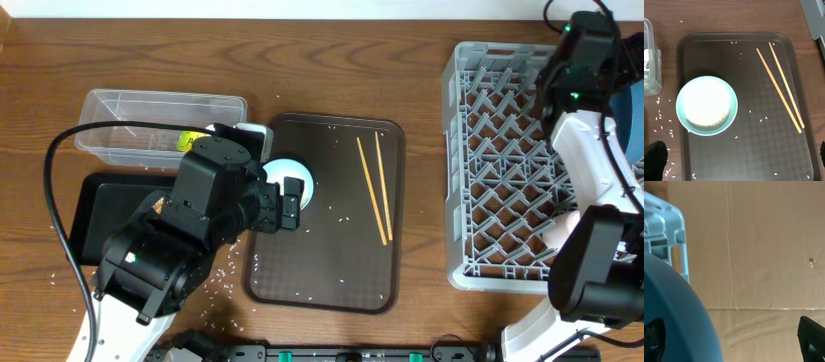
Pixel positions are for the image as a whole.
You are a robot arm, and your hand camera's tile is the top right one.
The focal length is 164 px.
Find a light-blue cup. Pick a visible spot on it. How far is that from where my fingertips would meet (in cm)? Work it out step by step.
Where the fingertips would meet: at (743, 148), depth ≈ 9.5 cm
Light-blue cup: at (706, 105), depth ≈ 35.5 cm
Forward = object depth - fingertip depth = 35.5 - 9.5 = 26.0 cm
Right of the fingertips ≈ -8.2 cm
Down from the fingertips ≈ -0.2 cm
Total distance = sqrt(forward^2 + right^2 + down^2) = sqrt(26.0^2 + (-8.2)^2 + (-0.2)^2) = 27.3 cm
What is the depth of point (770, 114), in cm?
39.4
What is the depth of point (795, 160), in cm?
37.7
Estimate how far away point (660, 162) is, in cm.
8.8
